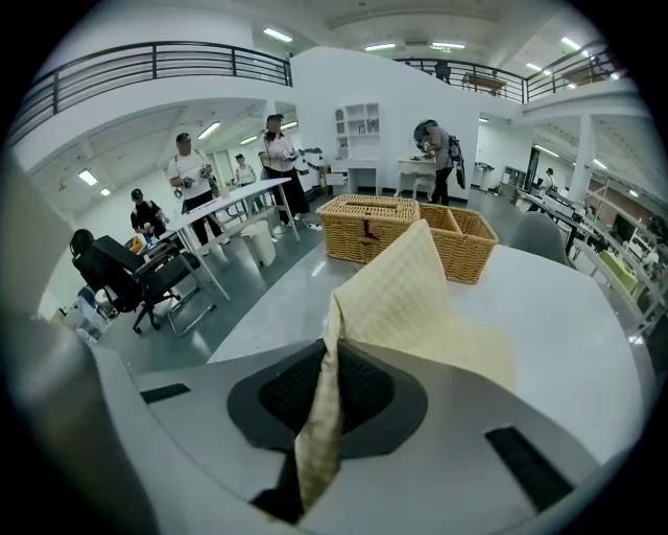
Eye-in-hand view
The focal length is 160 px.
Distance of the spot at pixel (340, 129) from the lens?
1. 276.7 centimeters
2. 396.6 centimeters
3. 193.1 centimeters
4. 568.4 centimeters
1
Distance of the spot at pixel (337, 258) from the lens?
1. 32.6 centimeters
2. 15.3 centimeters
1
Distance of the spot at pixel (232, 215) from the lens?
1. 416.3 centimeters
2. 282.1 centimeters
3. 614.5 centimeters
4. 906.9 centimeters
2
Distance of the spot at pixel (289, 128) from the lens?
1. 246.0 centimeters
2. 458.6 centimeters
2
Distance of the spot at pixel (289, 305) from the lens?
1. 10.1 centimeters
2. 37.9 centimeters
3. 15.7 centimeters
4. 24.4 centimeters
4
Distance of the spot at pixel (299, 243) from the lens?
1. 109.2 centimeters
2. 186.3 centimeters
2
